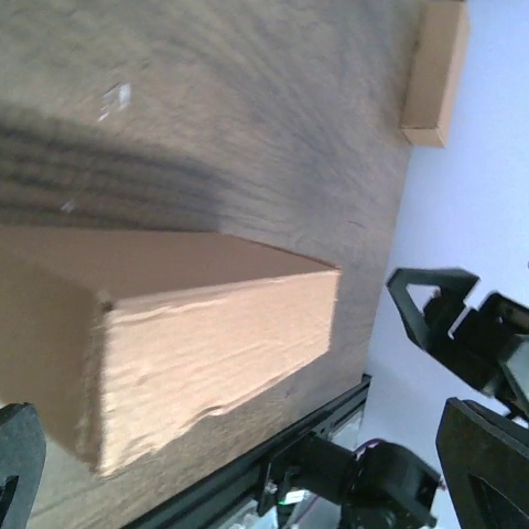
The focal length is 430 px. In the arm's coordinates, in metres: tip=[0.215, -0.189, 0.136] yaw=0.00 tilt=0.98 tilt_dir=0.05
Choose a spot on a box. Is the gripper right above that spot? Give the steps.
Box: at (135, 335)
Going straight down, the gripper lands at: (100, 358)
Gap right in the image ≈ 0.009 m
Gap up in the image ≈ 0.005 m
Image right, in the arm's axes = (cos(yaw), sin(yaw)) = (cos(0.00), sin(0.00)) = (1.000, 0.000)
Image up, in the arm's axes = (-sin(yaw), cos(yaw)) = (0.000, 1.000)
Move = gap right × image right + gap up × image up = 0.009 × (1.000, 0.000) + 0.005 × (0.000, 1.000) = (0.009, 0.005) m
Goal = tip + move = (0.215, -0.189) + (0.009, 0.005) = (0.224, -0.184) m
Length of the move = √(0.009² + 0.005²) = 0.010 m
Lined up (within 0.02 m)? 0.010 < 0.02, so yes
